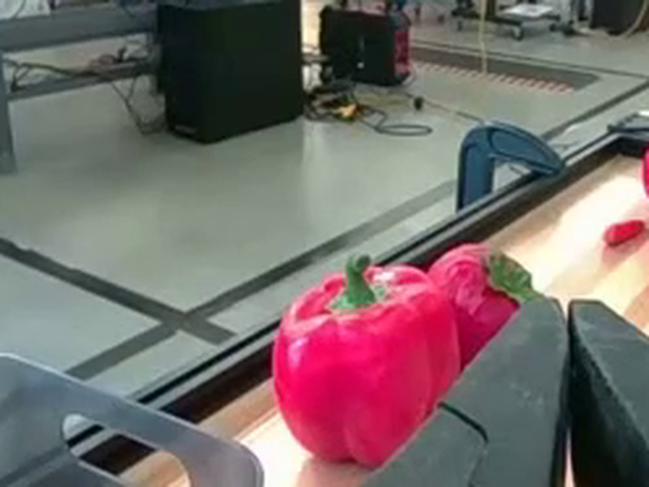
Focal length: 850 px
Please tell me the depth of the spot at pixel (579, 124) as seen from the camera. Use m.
3.870 metres.
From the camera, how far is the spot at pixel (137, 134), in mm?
3879 millimetres.
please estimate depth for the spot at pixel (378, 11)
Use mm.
4317 millimetres.
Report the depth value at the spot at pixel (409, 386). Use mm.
351 millimetres.
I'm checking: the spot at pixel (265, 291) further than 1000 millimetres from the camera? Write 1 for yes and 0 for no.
1
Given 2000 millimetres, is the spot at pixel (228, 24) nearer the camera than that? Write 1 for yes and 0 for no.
0
